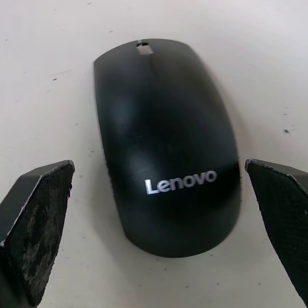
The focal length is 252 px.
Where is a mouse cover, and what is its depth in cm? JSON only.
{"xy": [167, 145], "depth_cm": 9.7}
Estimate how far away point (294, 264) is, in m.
0.070
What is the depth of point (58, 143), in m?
0.127
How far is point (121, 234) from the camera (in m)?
0.109
